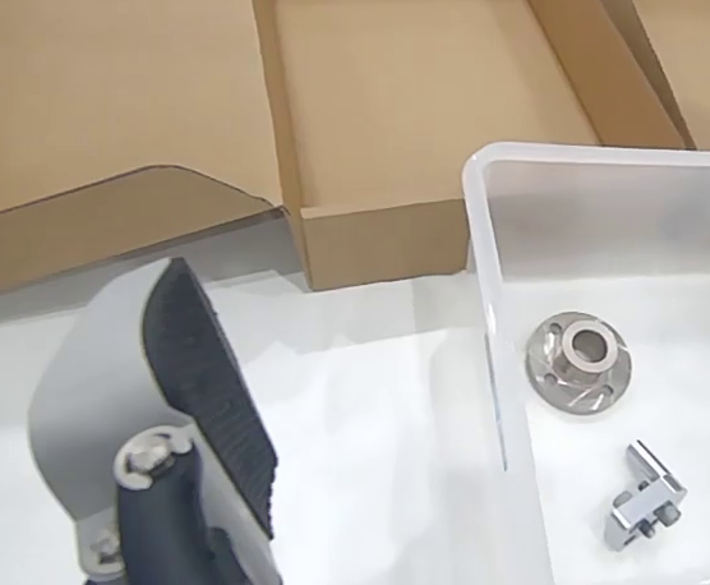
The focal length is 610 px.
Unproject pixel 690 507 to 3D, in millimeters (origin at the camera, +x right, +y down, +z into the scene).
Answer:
(164, 107, 278)

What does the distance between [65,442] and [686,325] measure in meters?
0.329

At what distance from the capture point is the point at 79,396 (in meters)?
0.092

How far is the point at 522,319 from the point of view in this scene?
33.0 centimetres

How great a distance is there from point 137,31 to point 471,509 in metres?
0.320

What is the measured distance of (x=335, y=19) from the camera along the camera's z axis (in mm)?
451

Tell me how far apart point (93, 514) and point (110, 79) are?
31.4cm

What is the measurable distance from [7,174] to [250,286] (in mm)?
134

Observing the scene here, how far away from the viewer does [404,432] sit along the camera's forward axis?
302mm

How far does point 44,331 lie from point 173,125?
0.122 metres

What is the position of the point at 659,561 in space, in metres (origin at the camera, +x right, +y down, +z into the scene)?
(0.142, 0.128, 0.267)

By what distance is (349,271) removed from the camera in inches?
13.03

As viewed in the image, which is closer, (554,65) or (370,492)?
(370,492)

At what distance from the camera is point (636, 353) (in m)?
0.318

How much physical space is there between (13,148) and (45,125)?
0.020 metres

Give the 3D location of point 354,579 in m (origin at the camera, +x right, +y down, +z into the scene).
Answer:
(0.000, 0.126, 0.271)

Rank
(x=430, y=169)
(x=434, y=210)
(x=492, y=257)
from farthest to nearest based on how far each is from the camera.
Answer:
(x=430, y=169)
(x=434, y=210)
(x=492, y=257)

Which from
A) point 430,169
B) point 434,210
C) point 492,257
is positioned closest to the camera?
point 492,257

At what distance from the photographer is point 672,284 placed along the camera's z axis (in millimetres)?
341

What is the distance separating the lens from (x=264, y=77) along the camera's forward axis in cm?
33.3

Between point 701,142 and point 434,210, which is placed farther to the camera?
point 701,142

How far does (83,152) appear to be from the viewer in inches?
13.07
